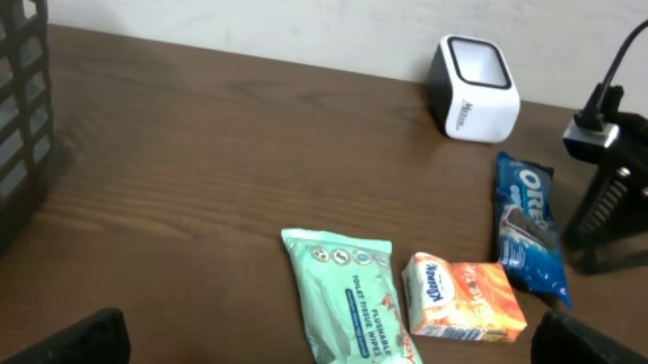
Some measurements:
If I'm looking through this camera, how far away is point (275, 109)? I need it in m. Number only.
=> 0.480
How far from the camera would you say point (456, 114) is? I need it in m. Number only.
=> 0.482
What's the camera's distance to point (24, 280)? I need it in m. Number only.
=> 0.263
